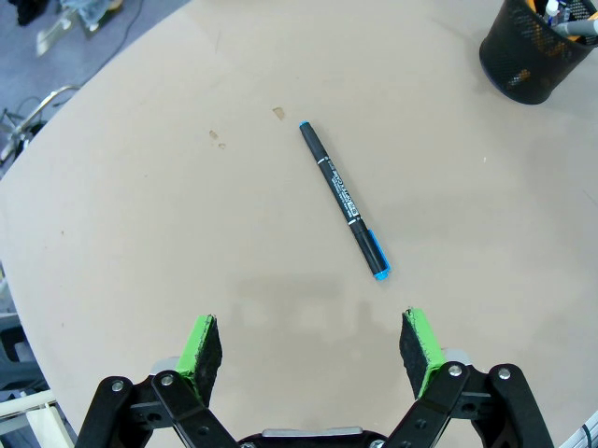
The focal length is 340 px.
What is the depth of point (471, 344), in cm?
22.4
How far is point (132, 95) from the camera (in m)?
0.290
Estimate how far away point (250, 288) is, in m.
0.253
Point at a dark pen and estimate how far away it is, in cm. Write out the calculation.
Pixel: (377, 260)
Opposite edges: (306, 121), (385, 277)
Size in pixels = √((385 − 306)² + (277 − 121)²) = 175 px
Real size ≈ 13.1 cm
Depth = focal length × real size ÷ size in pixels = 340 × 13.1 ÷ 175 = 25.5 cm
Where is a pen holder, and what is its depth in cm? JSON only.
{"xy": [526, 58], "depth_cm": 18.7}
